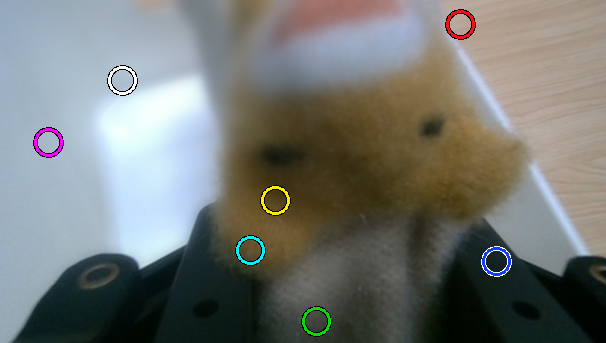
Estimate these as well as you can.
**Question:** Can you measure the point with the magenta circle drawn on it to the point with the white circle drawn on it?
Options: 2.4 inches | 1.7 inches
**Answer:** 2.4 inches

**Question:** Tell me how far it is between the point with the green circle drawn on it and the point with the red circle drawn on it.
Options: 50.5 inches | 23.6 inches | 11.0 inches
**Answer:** 11.0 inches

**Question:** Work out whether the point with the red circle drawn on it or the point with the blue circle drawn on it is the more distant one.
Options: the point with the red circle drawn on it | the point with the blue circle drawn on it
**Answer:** the point with the red circle drawn on it

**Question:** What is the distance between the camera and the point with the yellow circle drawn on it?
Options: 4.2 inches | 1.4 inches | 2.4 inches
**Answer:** 2.4 inches

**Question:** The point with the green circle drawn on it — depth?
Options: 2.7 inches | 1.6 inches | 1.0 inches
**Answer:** 2.7 inches

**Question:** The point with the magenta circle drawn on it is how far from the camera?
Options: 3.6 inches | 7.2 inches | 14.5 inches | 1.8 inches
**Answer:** 7.2 inches

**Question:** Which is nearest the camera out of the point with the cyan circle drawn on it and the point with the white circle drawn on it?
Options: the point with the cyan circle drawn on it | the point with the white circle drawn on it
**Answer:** the point with the cyan circle drawn on it

